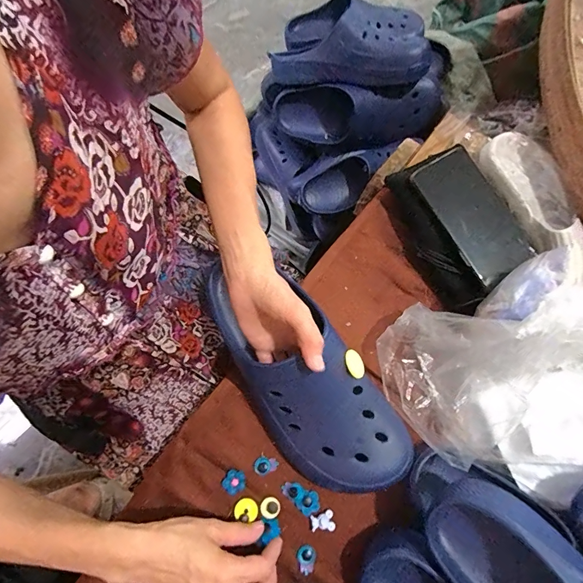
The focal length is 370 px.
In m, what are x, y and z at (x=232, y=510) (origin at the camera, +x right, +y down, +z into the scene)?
(-0.063, 0.237, 0.397)

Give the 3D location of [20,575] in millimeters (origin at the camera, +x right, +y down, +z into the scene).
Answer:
(-415, 436, 569)

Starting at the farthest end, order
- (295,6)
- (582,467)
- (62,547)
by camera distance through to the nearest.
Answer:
(295,6), (582,467), (62,547)

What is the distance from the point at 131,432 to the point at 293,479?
0.221m

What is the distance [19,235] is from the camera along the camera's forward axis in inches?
8.72

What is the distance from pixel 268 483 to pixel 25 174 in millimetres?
365

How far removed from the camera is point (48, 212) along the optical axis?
23.1 centimetres

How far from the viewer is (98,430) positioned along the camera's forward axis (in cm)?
47.9

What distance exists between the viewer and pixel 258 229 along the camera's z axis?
1.235 feet

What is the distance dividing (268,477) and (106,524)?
16.3 cm

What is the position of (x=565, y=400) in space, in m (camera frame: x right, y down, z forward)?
(0.314, 0.126, 0.417)

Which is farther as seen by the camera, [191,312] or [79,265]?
[191,312]

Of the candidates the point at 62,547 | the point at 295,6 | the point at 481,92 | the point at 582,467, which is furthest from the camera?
the point at 295,6

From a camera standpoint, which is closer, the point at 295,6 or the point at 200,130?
the point at 200,130

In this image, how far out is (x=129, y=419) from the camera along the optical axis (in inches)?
19.09

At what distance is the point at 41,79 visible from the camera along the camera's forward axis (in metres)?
0.200

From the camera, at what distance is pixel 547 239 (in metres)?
0.434

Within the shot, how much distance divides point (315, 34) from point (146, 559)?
2.802 feet

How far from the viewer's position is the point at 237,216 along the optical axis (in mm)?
378

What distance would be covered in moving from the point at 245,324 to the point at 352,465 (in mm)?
180

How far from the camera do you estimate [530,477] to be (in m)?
0.381

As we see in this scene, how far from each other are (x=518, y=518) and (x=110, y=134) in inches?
16.68
